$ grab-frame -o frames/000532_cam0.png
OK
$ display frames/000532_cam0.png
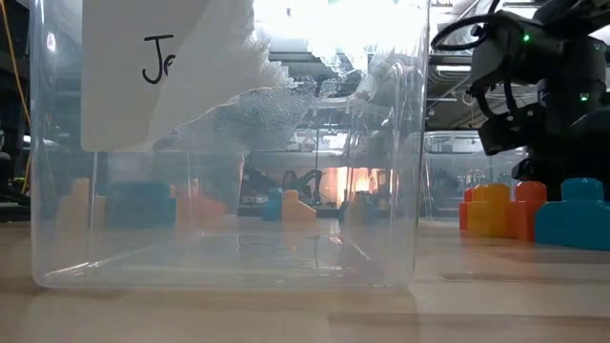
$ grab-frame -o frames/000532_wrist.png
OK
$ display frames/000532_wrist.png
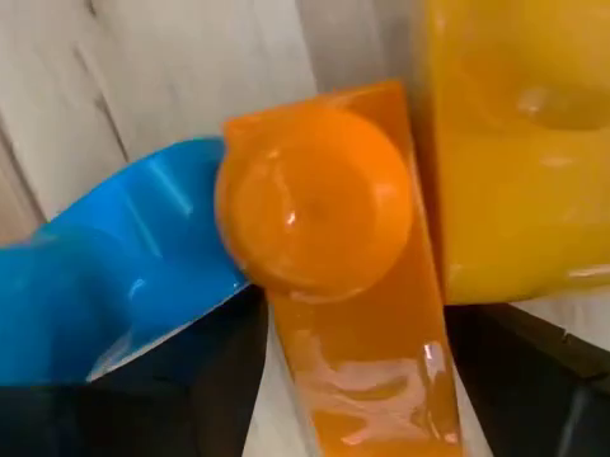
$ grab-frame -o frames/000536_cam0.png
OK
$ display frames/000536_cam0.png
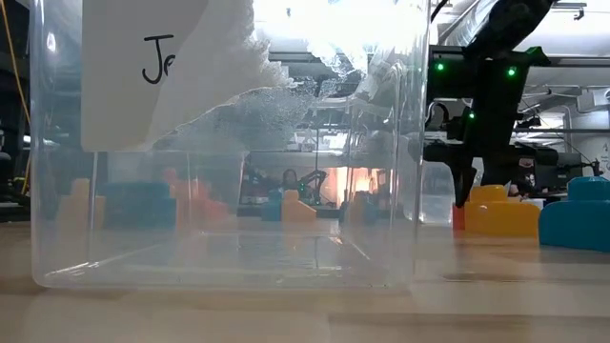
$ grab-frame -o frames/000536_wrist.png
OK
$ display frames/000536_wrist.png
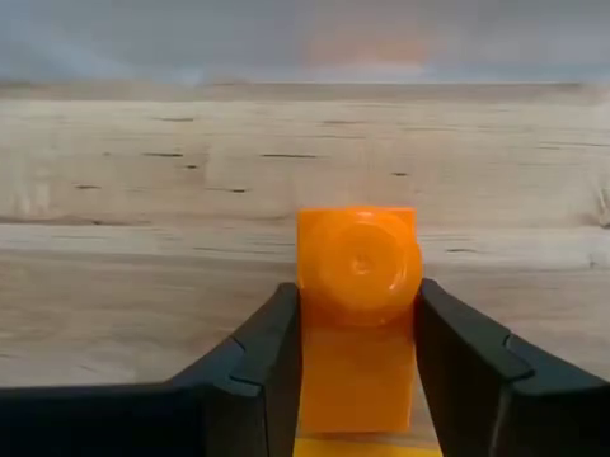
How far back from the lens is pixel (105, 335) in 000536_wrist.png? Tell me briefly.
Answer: That's 14.5 centimetres.
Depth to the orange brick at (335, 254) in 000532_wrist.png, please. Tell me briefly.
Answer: About 7.0 centimetres from the camera.
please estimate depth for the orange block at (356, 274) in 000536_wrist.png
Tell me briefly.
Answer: 9.7 centimetres, roughly.
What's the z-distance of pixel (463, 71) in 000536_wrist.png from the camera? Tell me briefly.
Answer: It's roughly 14.5 centimetres from the lens.
